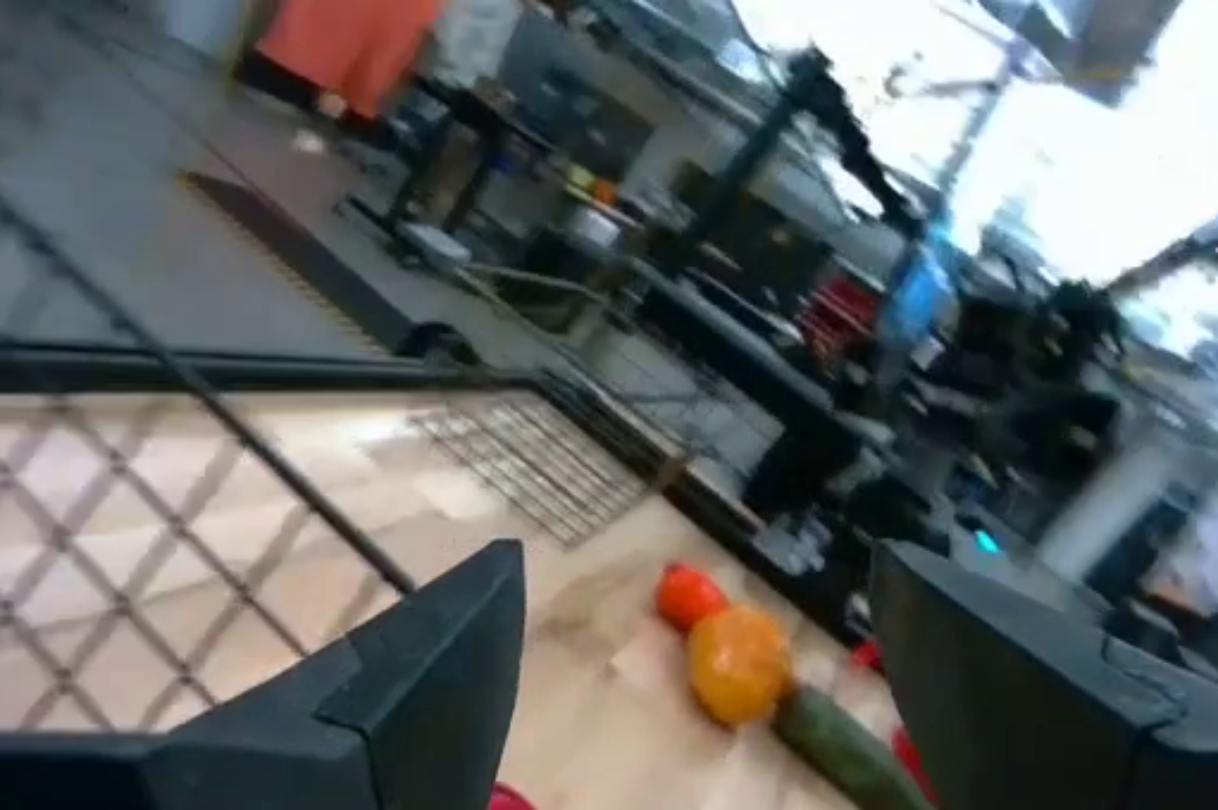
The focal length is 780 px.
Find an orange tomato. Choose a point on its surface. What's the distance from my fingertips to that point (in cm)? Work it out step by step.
Where the fingertips would meet: at (702, 570), depth ≈ 11.0 cm
Orange tomato: at (737, 644), depth ≈ 48.0 cm
Ahead = object depth - fingertip depth = 48.0 - 11.0 = 37.0 cm
Right of the fingertips ≈ 5.6 cm
Down from the fingertips ≈ 11.1 cm
Total distance = √(ahead² + right² + down²) = √(37.0² + 5.6² + 11.1²) = 39.0 cm
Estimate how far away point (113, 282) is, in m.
2.25
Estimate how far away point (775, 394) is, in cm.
112.4
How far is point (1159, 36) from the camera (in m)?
3.15
